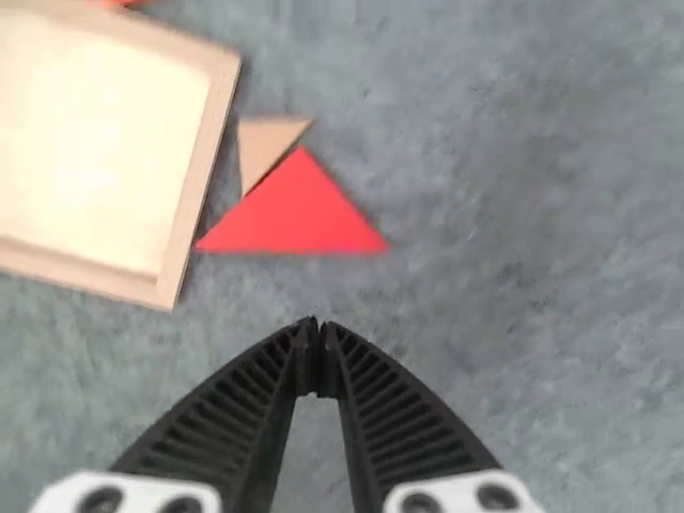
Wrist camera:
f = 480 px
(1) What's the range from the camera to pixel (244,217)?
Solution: It's about 9.2 inches away.
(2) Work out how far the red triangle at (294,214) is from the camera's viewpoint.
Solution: The camera is 9.3 inches from the red triangle at (294,214).
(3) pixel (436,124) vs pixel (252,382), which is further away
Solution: I'd go with pixel (436,124).
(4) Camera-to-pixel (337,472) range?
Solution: Maybe 10.4 inches.
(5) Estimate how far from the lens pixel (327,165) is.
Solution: Close to 9.6 inches.
